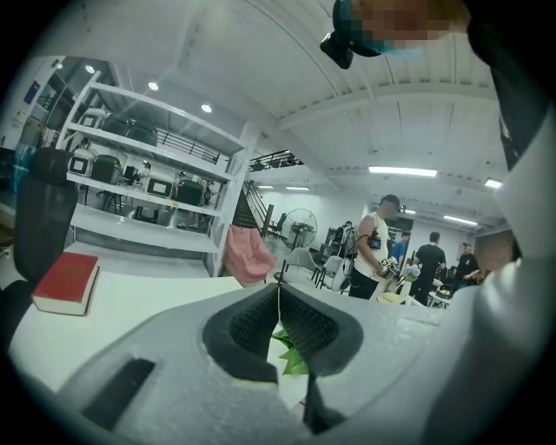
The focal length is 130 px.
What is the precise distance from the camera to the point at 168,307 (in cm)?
31.6

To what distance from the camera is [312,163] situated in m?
3.149

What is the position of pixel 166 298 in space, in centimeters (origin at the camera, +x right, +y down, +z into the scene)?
(-40.3, 28.6, 34.5)

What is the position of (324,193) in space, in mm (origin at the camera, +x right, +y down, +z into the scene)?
(1780, -1002, 4886)

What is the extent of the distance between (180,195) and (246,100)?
1.890m

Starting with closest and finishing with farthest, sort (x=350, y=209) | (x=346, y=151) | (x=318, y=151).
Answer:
(x=346, y=151) < (x=318, y=151) < (x=350, y=209)

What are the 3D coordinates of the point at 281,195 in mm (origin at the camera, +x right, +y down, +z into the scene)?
(123, -1110, 6199)

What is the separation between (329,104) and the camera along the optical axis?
54.99 inches

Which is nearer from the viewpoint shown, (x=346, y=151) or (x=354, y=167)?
(x=346, y=151)

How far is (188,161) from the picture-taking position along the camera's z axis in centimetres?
107.8

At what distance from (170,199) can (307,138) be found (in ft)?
8.871

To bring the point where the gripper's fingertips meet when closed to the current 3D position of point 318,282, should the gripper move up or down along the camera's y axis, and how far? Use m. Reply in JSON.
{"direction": "down", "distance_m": 0.851}

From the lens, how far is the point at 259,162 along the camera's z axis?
257.48 inches

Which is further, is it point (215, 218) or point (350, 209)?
point (350, 209)

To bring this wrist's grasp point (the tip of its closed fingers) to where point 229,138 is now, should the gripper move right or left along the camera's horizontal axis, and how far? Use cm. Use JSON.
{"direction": "left", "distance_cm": 55.4}

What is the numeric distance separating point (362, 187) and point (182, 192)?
481.6 centimetres

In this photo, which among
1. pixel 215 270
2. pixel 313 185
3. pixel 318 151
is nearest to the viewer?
pixel 215 270

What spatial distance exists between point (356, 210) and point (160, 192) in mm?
4824

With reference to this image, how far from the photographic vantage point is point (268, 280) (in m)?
2.319

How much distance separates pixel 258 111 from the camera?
191.8cm

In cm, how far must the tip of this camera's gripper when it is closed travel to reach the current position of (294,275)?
182.3

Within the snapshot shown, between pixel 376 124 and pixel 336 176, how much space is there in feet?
6.755

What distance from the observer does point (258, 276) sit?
164.8 centimetres

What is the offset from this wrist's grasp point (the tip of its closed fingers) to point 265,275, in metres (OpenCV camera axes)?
(-0.190, 0.741, 1.639)

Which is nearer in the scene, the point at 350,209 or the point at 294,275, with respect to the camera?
the point at 294,275

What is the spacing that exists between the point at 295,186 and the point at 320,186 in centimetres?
108.7

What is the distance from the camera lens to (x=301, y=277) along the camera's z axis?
1759 mm
